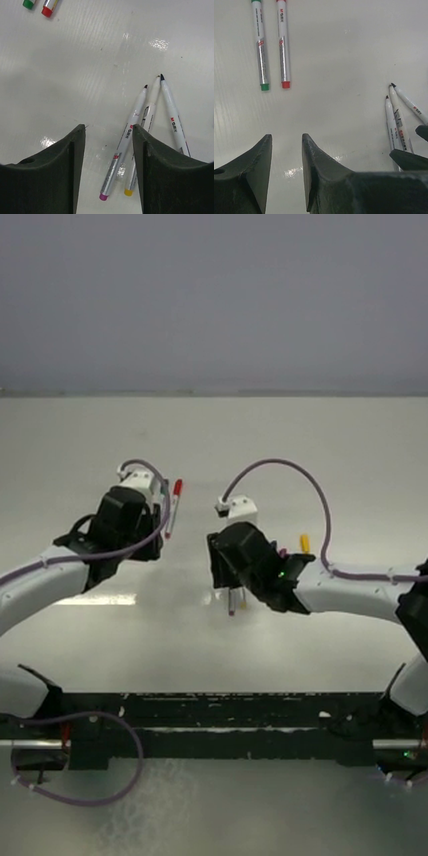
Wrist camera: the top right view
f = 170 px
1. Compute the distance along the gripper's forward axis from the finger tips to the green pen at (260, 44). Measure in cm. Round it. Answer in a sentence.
Ignoring sideways offset, the green pen at (260, 44) is ahead of the fingertips along the approach axis by 10 cm.
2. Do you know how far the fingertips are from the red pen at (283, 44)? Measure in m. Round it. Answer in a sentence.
The red pen at (283, 44) lies roughly 0.11 m from the fingertips.
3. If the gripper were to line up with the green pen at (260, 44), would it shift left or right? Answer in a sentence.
Aligning the TCP with the green pen at (260, 44) requires a shift to the left.
